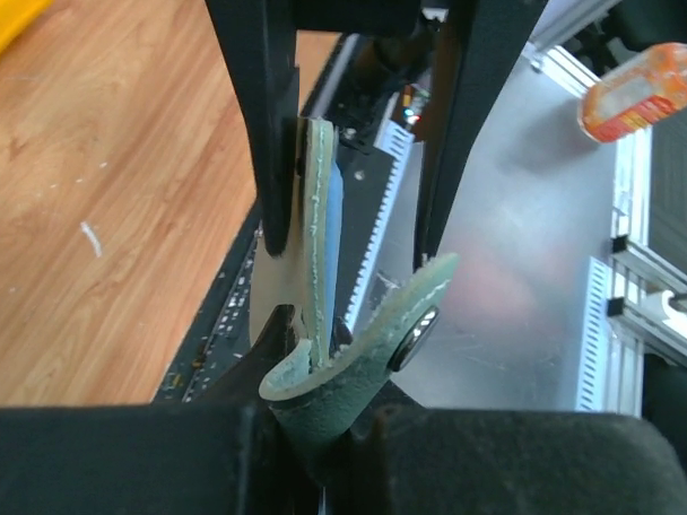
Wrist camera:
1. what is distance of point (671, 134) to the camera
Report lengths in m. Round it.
Roughly 2.83m.
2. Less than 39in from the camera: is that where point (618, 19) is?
No
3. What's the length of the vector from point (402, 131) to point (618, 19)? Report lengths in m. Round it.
Just about 1.86m.
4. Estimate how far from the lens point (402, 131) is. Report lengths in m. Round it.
Approximately 0.63m.
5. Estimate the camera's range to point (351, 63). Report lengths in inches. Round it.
It's roughly 23in from the lens.
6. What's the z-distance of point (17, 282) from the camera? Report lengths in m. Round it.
Close to 0.37m.
